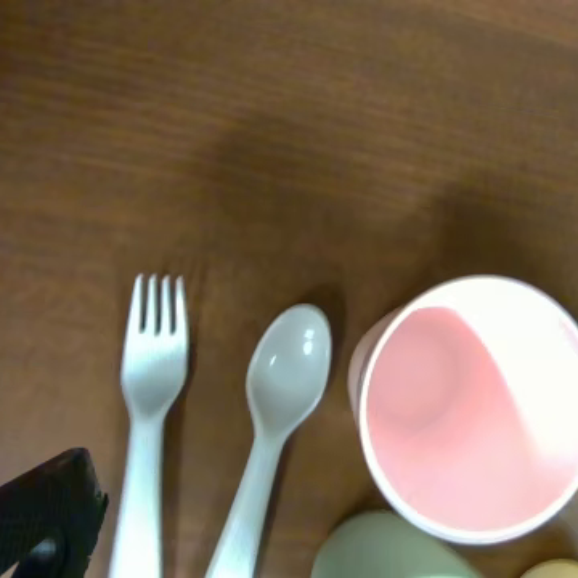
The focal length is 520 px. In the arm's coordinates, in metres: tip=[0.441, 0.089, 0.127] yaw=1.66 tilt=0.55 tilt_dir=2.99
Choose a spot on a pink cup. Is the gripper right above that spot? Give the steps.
Pink cup: at (476, 398)
Going straight down, the gripper lands at: (310, 390)
Gap right in the image ~ 0.067 m
Gap up in the image ~ -0.002 m
Image right, in the arm's axes = (cos(yaw), sin(yaw)) = (cos(1.66), sin(1.66)) = (-0.089, 0.996)
Image up, in the arm's axes = (-sin(yaw), cos(yaw)) = (-0.996, -0.089)
Move = gap right * image right + gap up * image up = 0.067 * (-0.089, 0.996) + (-0.002) * (-0.996, -0.089) = (-0.004, 0.067) m
New position = tip + move = (0.441, 0.089) + (-0.004, 0.067) = (0.437, 0.156) m
Length of the move = sqrt((-0.004)**2 + 0.067**2) = 0.067 m
Lined up (within 0.02 m)? 0.067 >= 0.02, so no
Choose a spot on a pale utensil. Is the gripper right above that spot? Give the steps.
Pale utensil: at (286, 376)
Going straight down, the gripper lands at: (310, 390)
Gap right in the image ~ -0.011 m
Gap up in the image ~ 0.006 m
Image right, in the arm's axes = (cos(yaw), sin(yaw)) = (cos(1.66), sin(1.66)) = (-0.089, 0.996)
Image up, in the arm's axes = (-sin(yaw), cos(yaw)) = (-0.996, -0.089)
Move = gap right * image right + gap up * image up = -0.011 * (-0.089, 0.996) + 0.006 * (-0.996, -0.089) = (-0.005, -0.011) m
New position = tip + move = (0.441, 0.089) + (-0.005, -0.011) = (0.436, 0.078) m
Length of the move = sqrt((-0.005)**2 + (-0.011)**2) = 0.012 m
Lined up (within 0.02 m)? 0.012 < 0.02, so yes
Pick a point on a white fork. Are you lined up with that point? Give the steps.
White fork: at (154, 358)
Going straight down, the gripper lands at: (310, 390)
Gap right in the image ~ -0.065 m
Gap up in the image ~ 0.014 m
Image right, in the arm's axes = (cos(yaw), sin(yaw)) = (cos(1.66), sin(1.66)) = (-0.089, 0.996)
Image up, in the arm's axes = (-sin(yaw), cos(yaw)) = (-0.996, -0.089)
Move = gap right * image right + gap up * image up = -0.065 * (-0.089, 0.996) + 0.014 * (-0.996, -0.089) = (-0.008, -0.066) m
New position = tip + move = (0.441, 0.089) + (-0.008, -0.066) = (0.433, 0.023) m
Length of the move = sqrt((-0.008)**2 + (-0.066)**2) = 0.066 m
Lined up (within 0.02 m)? 0.066 >= 0.02, so no
